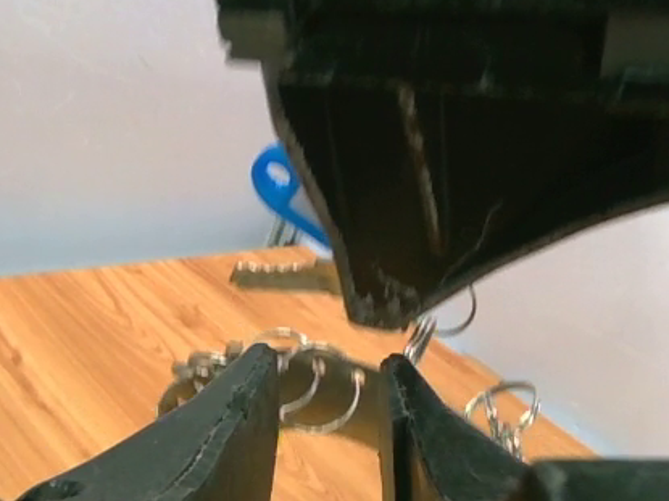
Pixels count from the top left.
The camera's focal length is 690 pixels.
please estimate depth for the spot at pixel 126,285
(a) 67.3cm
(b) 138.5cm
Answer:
a
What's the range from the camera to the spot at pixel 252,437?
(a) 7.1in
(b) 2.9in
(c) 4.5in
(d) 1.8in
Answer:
c
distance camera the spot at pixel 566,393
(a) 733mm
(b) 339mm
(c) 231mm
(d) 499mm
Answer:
a
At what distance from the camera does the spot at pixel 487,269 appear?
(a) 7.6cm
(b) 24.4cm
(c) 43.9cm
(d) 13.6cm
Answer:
d
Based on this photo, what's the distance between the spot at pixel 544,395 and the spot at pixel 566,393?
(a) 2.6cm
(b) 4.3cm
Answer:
a
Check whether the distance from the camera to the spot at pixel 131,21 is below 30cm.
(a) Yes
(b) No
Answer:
b
